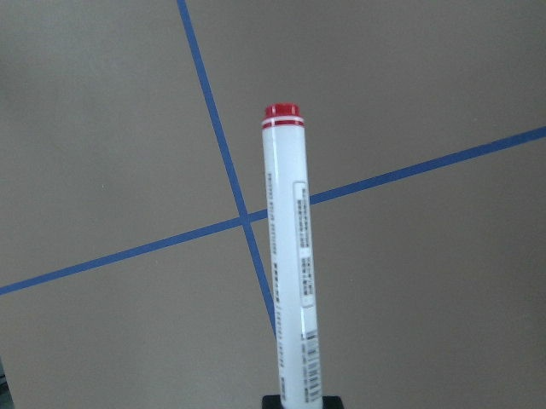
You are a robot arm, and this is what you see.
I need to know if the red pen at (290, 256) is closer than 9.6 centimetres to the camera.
no
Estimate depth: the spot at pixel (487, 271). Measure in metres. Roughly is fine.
That's 0.41 metres.
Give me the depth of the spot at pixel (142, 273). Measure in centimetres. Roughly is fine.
50 centimetres or so.
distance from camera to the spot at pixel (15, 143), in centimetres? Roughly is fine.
53 centimetres or so.
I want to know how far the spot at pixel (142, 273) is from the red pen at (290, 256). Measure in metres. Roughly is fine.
That's roughly 0.41 metres.
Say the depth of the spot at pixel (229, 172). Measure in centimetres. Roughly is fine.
Maybe 46 centimetres.
